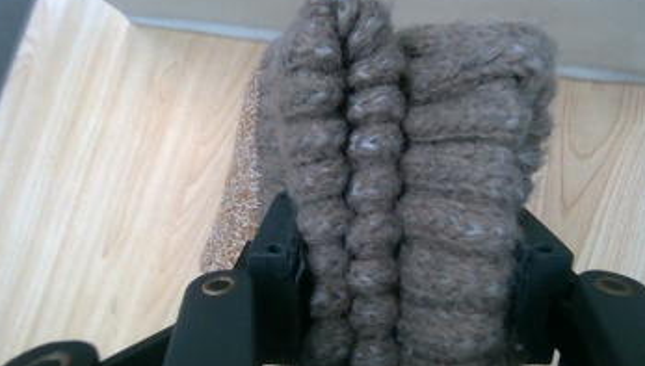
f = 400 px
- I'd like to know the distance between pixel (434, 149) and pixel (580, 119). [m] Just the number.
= 0.173
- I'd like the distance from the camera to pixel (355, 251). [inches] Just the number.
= 3.2
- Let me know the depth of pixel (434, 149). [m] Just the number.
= 0.078
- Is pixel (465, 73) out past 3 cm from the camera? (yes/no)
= yes
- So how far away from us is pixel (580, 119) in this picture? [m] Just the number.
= 0.205
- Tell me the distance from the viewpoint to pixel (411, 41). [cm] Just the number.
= 8.1
